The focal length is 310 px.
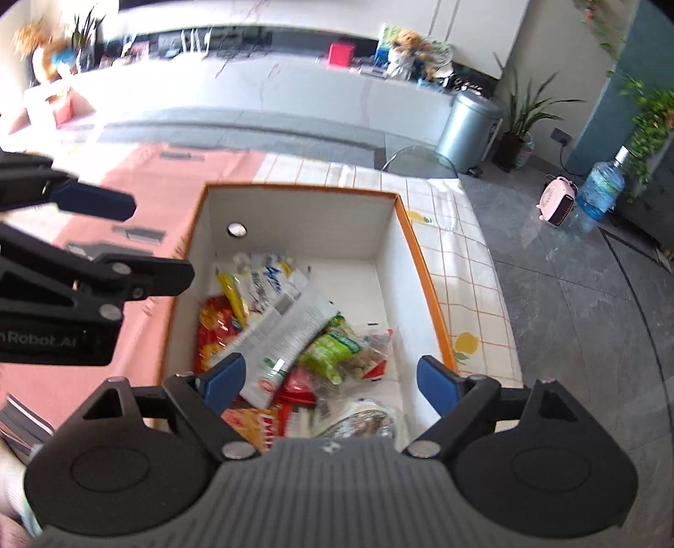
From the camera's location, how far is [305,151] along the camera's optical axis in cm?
135.3

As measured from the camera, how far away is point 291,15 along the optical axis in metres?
1.277

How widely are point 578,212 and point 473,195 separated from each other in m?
0.994

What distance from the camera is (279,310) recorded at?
0.306 meters

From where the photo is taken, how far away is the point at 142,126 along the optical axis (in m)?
1.375

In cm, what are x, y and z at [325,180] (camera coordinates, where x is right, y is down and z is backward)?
(-1.2, -17.8, -52.5)

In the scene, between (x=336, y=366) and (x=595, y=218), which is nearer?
(x=336, y=366)

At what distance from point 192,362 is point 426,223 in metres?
0.408

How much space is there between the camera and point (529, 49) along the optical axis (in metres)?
1.193

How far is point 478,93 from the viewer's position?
1.353 metres

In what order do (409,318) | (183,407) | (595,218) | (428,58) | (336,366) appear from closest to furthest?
1. (183,407)
2. (336,366)
3. (409,318)
4. (428,58)
5. (595,218)

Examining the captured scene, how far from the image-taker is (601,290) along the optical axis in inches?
46.01

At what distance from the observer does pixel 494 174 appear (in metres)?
1.591

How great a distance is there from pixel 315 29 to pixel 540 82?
1.396 metres

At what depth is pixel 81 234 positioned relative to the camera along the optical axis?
0.374 m

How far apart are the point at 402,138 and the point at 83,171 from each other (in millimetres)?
1556

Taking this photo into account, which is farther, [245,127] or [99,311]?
[245,127]

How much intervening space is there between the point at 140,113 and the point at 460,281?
2.019 metres

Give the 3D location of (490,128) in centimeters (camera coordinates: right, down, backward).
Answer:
(78.5, -77.2, -128.9)

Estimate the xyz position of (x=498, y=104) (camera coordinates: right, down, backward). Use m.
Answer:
(0.927, -1.003, -1.376)

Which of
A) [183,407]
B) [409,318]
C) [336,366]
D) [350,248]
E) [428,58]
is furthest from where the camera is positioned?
[428,58]

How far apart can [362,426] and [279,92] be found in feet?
5.594

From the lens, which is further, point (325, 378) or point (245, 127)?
point (245, 127)
